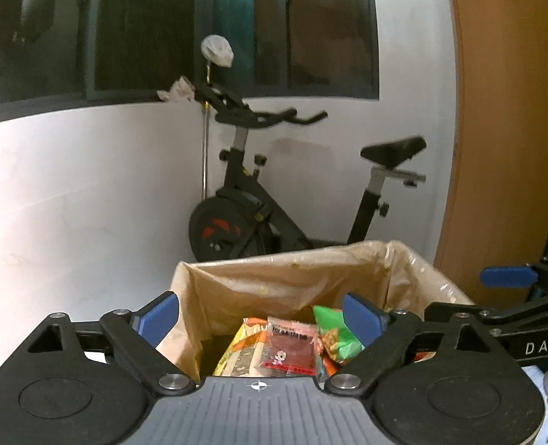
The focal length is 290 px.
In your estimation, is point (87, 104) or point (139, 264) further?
point (139, 264)

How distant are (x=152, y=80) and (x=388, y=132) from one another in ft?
3.916

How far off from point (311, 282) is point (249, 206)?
897 millimetres

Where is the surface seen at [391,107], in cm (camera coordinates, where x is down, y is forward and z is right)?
(-49.8, 111.4, 51.6)

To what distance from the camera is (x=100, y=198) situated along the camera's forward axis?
1029 mm

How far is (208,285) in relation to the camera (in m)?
0.337

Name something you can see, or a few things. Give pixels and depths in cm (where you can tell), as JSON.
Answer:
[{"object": "exercise bike", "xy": [266, 205], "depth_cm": 123.1}, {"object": "yellow bag", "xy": [244, 347]}, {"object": "flat red packet", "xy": [291, 349], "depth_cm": 23.9}]

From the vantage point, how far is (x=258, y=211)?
1226 millimetres

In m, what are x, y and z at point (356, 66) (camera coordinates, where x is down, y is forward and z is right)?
(-0.728, 1.176, 0.396)

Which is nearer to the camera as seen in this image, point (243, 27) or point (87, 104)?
point (87, 104)

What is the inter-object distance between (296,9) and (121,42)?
92.8 centimetres

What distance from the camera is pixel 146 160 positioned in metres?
1.225

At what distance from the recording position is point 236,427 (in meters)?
0.045

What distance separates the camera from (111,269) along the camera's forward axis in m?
1.117

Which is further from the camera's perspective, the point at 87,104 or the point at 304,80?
the point at 304,80

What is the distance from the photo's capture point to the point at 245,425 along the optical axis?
4.6 cm

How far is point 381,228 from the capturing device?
4.225 ft

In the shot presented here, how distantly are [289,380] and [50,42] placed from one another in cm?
141.4
